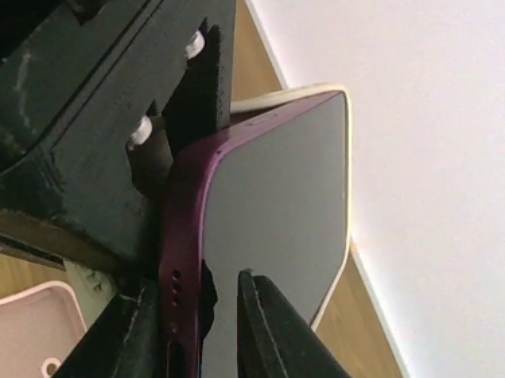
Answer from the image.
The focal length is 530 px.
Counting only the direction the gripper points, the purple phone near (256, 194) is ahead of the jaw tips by 15mm.
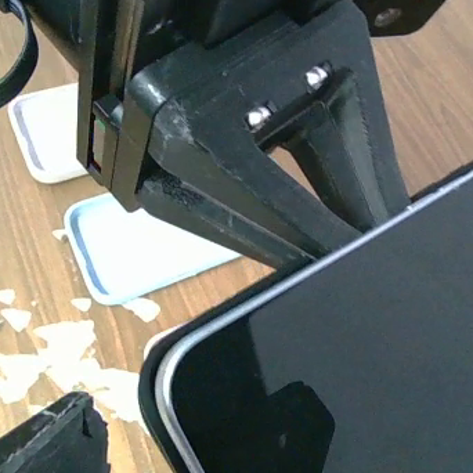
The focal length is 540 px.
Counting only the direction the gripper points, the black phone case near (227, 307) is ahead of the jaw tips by 24mm.
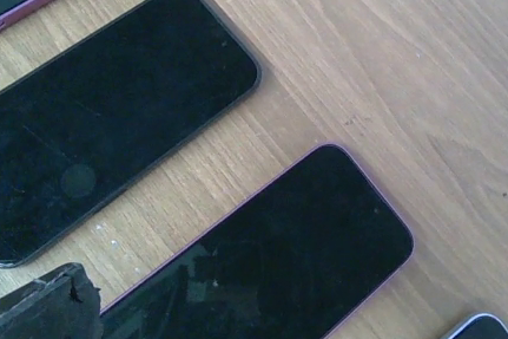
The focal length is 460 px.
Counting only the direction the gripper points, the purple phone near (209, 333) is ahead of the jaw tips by 67mm.
